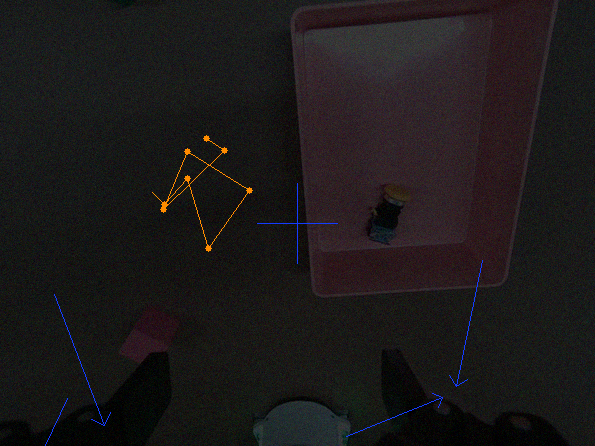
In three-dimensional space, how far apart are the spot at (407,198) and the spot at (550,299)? 320 mm
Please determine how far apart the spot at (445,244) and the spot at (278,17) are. 382 mm
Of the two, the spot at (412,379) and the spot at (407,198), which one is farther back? the spot at (407,198)
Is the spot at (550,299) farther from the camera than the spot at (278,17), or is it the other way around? the spot at (550,299)
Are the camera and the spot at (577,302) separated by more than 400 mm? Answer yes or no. yes
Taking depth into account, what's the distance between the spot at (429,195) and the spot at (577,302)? 323 mm
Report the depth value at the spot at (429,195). 506 mm
